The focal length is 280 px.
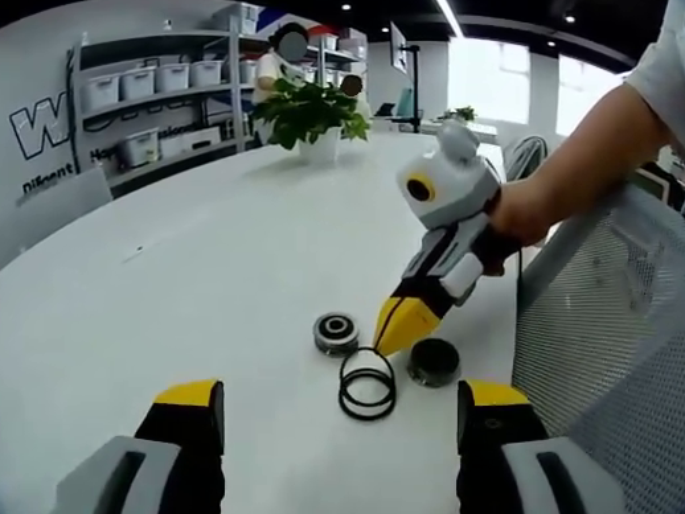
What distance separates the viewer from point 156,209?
0.63 metres

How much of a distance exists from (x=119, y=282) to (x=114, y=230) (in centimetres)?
30.3

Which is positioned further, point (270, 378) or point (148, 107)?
point (148, 107)

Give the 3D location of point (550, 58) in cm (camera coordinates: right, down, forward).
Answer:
(378.8, -369.3, 308.4)

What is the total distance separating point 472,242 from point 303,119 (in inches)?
29.79

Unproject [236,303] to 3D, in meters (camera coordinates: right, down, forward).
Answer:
(-0.123, 0.053, 0.305)

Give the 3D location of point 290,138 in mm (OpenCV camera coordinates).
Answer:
(-169, -378, 829)

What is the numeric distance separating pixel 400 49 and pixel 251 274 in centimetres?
215.8

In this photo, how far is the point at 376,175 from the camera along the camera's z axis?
0.77m

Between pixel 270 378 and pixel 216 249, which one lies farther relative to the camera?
pixel 216 249

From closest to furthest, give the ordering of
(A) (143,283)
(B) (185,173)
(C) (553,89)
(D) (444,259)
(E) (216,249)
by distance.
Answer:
(D) (444,259) → (A) (143,283) → (E) (216,249) → (B) (185,173) → (C) (553,89)

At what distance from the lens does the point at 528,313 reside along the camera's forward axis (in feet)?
0.94

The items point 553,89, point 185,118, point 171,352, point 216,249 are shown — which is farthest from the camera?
point 553,89

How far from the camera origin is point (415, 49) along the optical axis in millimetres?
1658

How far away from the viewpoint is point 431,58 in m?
4.19

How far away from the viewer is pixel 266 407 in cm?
19.4

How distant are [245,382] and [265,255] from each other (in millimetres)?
214

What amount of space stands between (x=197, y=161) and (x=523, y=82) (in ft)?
17.54

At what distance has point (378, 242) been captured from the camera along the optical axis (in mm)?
420

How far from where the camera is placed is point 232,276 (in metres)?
0.35

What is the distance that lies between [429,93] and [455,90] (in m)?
0.52

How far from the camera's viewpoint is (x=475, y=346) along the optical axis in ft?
0.78
